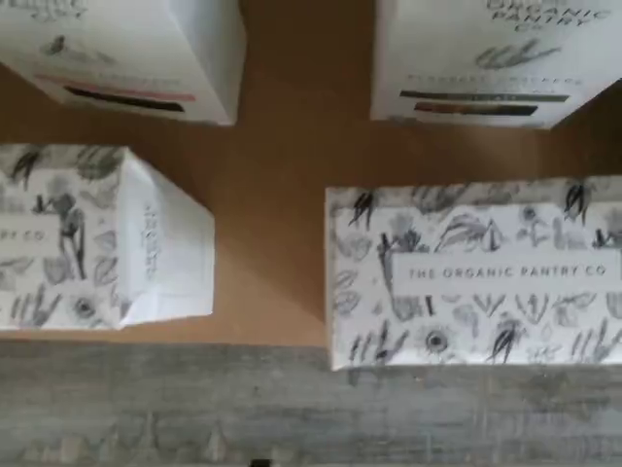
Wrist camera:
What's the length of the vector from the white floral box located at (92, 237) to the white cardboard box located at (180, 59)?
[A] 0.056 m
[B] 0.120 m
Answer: [B] 0.120 m
